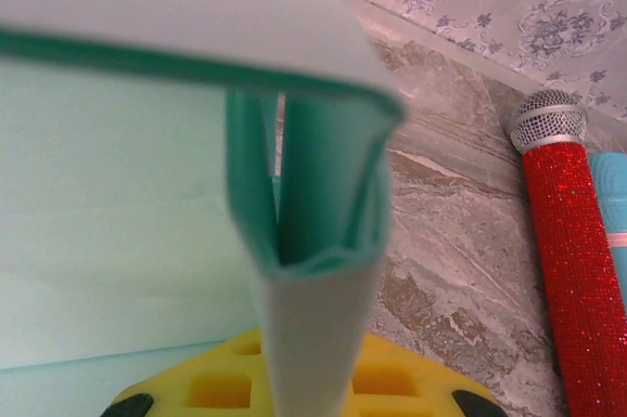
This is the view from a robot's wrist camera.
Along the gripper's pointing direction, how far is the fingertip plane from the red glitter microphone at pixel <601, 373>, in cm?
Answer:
Around 10.1cm to go.
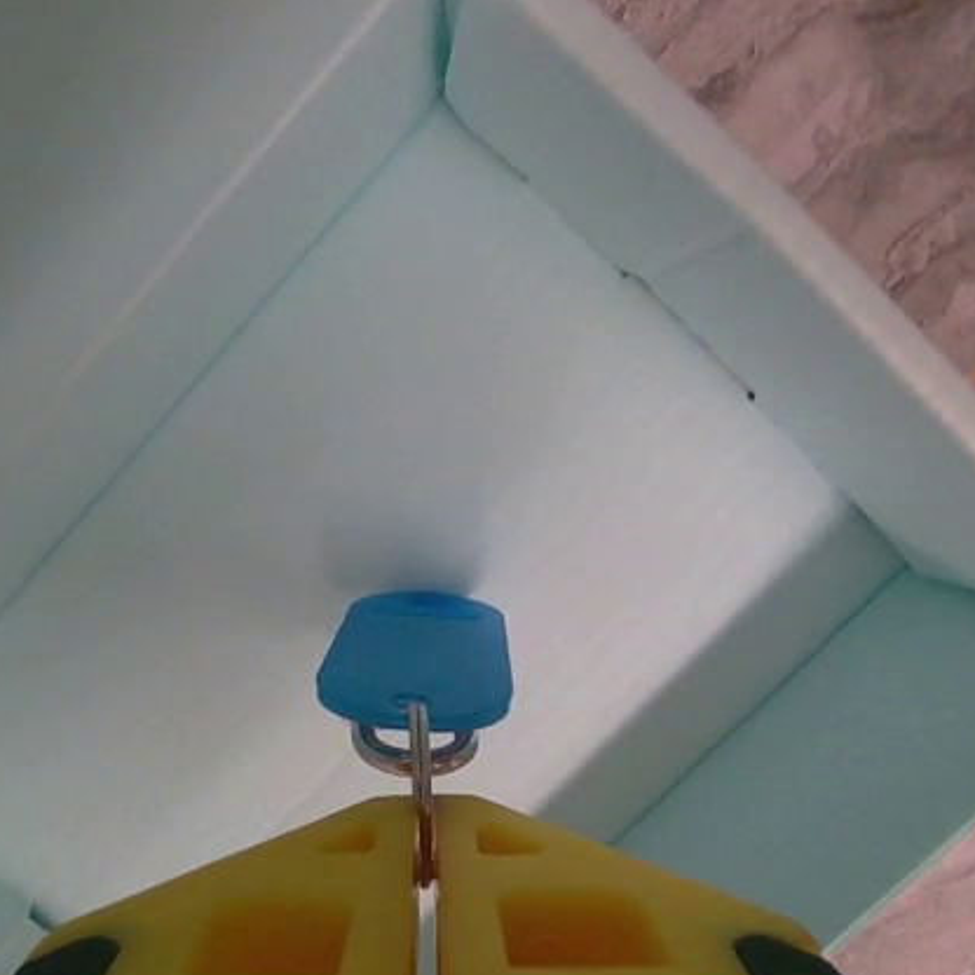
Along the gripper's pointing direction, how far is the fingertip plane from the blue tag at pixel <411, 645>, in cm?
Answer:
Around 2.8cm to go.
